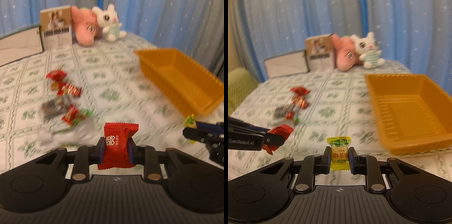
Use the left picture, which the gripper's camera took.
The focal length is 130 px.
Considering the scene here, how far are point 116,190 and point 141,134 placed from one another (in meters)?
0.203

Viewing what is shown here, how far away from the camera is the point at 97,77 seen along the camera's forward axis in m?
0.356

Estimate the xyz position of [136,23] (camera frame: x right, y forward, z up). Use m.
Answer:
(0.168, 0.729, 0.613)

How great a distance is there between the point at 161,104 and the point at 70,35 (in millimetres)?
478

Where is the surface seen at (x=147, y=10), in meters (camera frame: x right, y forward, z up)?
(0.232, 0.645, 0.688)

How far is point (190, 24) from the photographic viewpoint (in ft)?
2.341

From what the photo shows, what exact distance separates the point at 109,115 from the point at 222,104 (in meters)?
0.392

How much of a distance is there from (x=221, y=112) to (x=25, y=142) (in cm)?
53.6

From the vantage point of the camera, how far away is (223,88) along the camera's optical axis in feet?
0.933

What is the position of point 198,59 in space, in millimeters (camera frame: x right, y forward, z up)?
(801, 935, 493)

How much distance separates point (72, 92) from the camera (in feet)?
0.964

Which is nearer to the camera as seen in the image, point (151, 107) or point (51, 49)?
point (151, 107)

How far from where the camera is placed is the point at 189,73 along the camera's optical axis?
1.267 ft

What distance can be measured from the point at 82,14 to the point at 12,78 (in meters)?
0.395

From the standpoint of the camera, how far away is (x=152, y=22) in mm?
720

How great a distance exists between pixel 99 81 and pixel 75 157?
28.4 centimetres

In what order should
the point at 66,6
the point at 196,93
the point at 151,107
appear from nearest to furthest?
1. the point at 151,107
2. the point at 196,93
3. the point at 66,6

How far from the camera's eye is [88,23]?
0.474 meters

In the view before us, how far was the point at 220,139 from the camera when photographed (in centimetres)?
11.3

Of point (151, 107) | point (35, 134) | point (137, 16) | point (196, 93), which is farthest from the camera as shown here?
point (137, 16)

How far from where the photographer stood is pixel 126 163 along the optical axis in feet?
0.432

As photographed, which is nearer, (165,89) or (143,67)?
(165,89)
